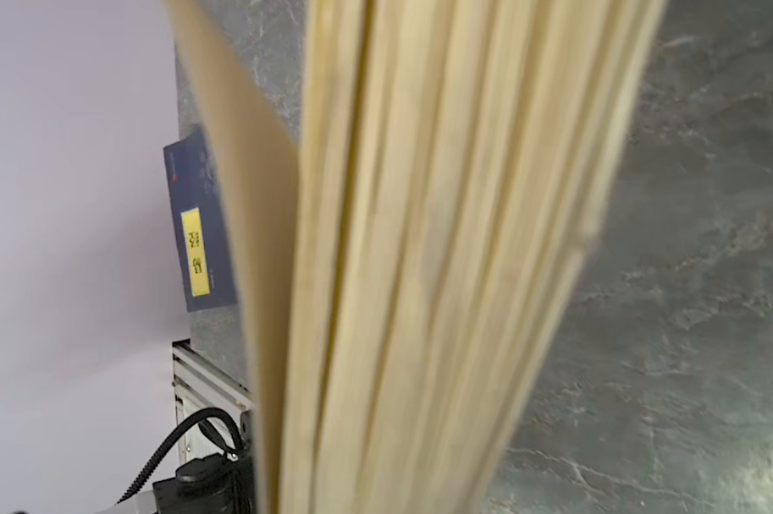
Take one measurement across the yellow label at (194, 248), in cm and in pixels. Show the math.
Physical span ≈ 9.4 cm
Opposite edges: (189, 210), (201, 295)
Span in the image = sqrt((201 - 189)^2 + (295 - 210)^2) = 86 px
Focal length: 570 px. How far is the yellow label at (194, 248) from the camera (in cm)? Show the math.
Distance from the camera = focal length * physical span / span in the image = 570 * 9.4 / 86 = 62.3 cm
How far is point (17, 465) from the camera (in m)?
0.719
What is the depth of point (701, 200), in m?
0.255
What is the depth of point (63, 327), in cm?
72.3
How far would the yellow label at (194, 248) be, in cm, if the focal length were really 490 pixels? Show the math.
Distance from the camera = focal length * physical span / span in the image = 490 * 9.4 / 86 = 53.6 cm
